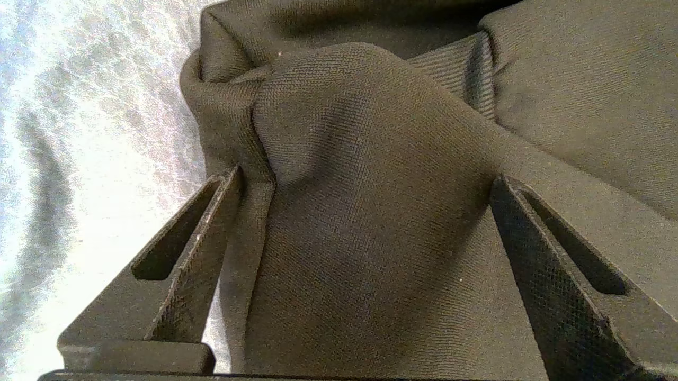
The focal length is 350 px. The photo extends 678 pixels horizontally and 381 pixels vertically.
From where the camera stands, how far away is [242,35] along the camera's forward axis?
118 millimetres

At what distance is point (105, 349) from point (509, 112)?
5.95 inches

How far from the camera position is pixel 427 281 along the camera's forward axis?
5.13 inches

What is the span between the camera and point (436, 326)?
0.135 metres

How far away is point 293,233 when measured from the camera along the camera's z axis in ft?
0.401

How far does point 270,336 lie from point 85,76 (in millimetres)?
113

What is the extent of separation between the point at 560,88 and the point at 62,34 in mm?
189

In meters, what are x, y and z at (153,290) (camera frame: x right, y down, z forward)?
(-0.041, 0.021, 0.076)

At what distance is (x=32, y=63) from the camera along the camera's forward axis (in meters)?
0.112

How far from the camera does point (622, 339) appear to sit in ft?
0.225

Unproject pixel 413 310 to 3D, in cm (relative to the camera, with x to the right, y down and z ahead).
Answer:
(2.9, 4.4, 13.1)

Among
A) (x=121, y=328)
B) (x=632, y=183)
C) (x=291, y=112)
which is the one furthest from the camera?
(x=632, y=183)

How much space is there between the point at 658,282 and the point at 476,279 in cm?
10.8

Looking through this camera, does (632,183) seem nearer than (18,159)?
No

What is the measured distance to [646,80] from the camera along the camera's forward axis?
0.515 ft

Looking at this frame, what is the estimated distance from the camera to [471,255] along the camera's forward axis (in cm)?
13.6

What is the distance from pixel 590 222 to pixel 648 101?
6.3 cm

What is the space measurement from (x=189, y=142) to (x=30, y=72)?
0.170 feet

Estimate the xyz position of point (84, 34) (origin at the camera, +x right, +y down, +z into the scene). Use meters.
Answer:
(-0.086, -0.054, 0.116)

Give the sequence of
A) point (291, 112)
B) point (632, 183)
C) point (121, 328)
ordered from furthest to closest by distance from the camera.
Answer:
point (632, 183), point (291, 112), point (121, 328)

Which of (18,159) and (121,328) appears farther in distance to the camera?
(18,159)

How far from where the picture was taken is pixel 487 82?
5.17 inches
